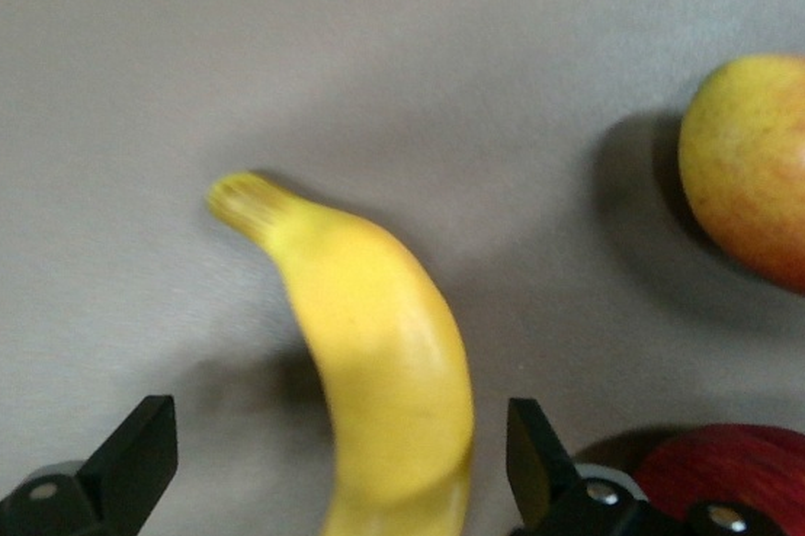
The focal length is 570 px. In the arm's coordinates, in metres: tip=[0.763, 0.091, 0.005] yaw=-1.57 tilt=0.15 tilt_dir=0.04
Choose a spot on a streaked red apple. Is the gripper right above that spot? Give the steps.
Streaked red apple: pixel (757, 137)
Where the gripper would land: (341, 428)
Error right in the picture ≈ 0.102 m
Error up in the picture ≈ 0.077 m
Picture right, in the arm's axes = (cos(yaw), sin(yaw)) = (cos(-1.57), sin(-1.57)) = (0.001, -1.000)
Picture up, in the arm's axes = (-sin(yaw), cos(yaw)) = (1.000, 0.001)
Move = error right × picture right + error up × picture up = 0.102 × (0.001, -1.000) + 0.077 × (1.000, 0.001) = (0.077, -0.102) m
Target = tip + move = (0.763, 0.091) + (0.077, -0.102) = (0.840, -0.011) m
Length of the move = √(0.077² + (-0.102)²) = 0.128 m
Lined up (within 0.02 m)? 0.128 ≥ 0.02, so no
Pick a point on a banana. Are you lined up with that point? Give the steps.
Banana: pixel (377, 324)
Where the gripper would land: (341, 428)
Error right in the picture ≈ 0.011 m
Error up in the picture ≈ 0.033 m
Picture right, in the arm's axes = (cos(yaw), sin(yaw)) = (cos(-1.57), sin(-1.57)) = (0.001, -1.000)
Picture up, in the arm's axes = (-sin(yaw), cos(yaw)) = (1.000, 0.001)
Move = error right × picture right + error up × picture up = 0.011 × (0.001, -1.000) + 0.033 × (1.000, 0.001) = (0.033, -0.011) m
Target = tip + move = (0.763, 0.091) + (0.033, -0.011) = (0.796, 0.080) m
Length of the move = √(0.033² + (-0.011)²) = 0.035 m
Lined up (within 0.02 m)? 0.035 ≥ 0.02, so no
